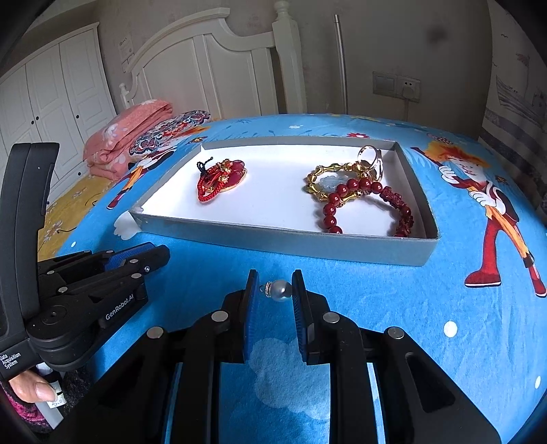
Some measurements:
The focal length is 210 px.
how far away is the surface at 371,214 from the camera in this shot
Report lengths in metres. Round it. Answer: About 0.18 metres from the camera.
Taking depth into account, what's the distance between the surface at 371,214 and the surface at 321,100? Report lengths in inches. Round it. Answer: About 29 inches apart.
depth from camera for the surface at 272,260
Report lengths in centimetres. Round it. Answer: I'd estimate 17 centimetres.
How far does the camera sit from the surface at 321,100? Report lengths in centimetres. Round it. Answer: The camera is 72 centimetres from the surface at 321,100.
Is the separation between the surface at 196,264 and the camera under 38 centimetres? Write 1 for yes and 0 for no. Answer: 1
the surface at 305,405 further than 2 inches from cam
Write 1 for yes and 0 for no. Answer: 1
